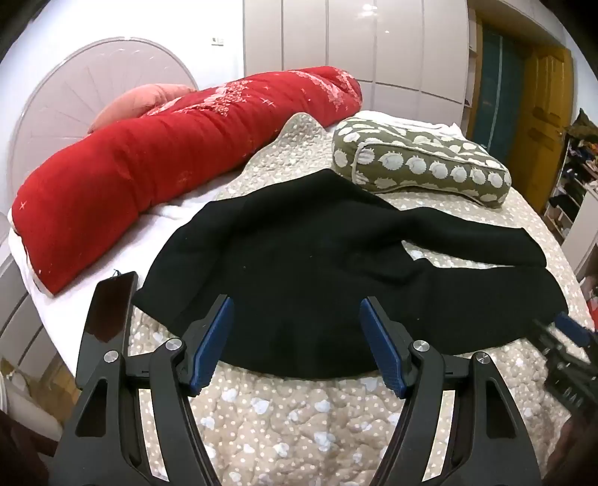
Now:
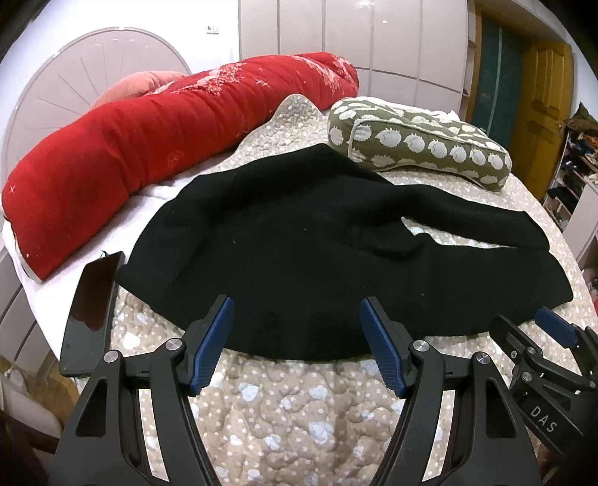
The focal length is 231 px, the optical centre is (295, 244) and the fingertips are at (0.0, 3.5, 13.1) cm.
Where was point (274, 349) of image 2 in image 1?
[283, 367]
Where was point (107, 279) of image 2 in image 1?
[120, 298]
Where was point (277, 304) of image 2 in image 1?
[285, 326]
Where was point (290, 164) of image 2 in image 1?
[296, 190]
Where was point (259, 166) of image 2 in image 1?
[267, 192]
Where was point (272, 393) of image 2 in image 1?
[281, 406]
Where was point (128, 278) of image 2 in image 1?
[144, 299]
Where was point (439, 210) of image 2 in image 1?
[438, 233]
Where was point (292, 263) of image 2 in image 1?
[299, 288]
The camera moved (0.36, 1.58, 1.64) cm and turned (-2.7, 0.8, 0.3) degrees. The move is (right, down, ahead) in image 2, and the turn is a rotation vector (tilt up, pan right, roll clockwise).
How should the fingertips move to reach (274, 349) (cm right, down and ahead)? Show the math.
In image 1: (283, 367)
Lens distortion: too large to triangulate
Depth ~ 15.5 cm
Right of the camera ~ -1.5 cm
Down from the camera ~ 7.6 cm
From the fingertips = (right, down, depth) - fingertips = (-1.5, 7.6, 15.5) - (0.0, 3.5, 13.1) = (-1.5, 4.1, 2.4) cm
Would the fingertips close on that exact spot? no
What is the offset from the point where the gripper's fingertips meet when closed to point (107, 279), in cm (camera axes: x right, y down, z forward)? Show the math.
In image 1: (120, 298)
Lens distortion: too large to triangulate
Depth ~ 19.0 cm
Right of the camera ~ -20.9 cm
Down from the camera ~ 3.9 cm
From the fingertips = (right, down, depth) - fingertips = (-20.9, 3.9, 19.0) - (0.0, 3.5, 13.1) = (-20.9, 0.4, 5.9) cm
Would the fingertips close on that exact spot? no
